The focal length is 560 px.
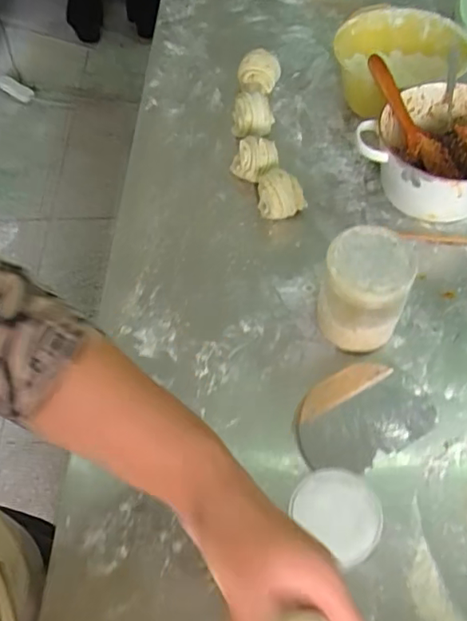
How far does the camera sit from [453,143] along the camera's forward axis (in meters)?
0.768

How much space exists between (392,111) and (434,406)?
41.6 cm

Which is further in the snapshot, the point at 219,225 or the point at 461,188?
the point at 219,225

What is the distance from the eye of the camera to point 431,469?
581 mm

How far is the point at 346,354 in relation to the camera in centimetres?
66.7

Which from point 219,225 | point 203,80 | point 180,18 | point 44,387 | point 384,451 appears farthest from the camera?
point 180,18

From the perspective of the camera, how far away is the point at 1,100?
2.143 metres

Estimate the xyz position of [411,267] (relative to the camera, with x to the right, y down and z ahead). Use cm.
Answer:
(18.7, -4.5, 58.3)

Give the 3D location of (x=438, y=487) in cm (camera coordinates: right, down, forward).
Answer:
(21.6, 18.7, 57.0)

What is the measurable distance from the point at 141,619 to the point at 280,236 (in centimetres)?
50.2

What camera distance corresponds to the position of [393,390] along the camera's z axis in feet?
2.080

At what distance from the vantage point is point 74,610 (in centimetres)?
52.5

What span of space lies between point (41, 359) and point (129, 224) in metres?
0.478

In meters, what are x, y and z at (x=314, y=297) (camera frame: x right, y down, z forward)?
(0.105, -0.016, 0.720)

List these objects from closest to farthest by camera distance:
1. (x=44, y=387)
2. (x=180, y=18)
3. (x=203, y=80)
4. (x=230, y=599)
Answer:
(x=230, y=599), (x=44, y=387), (x=203, y=80), (x=180, y=18)

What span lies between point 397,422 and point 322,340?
13.5 cm

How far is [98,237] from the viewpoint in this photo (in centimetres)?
180.4

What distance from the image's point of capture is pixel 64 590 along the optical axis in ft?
1.764

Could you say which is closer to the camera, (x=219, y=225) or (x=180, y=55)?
(x=219, y=225)

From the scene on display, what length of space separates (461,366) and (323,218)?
0.286m

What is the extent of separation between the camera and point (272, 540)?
12.70 inches

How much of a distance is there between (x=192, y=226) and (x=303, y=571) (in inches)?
21.50

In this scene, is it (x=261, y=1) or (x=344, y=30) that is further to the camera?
(x=261, y=1)
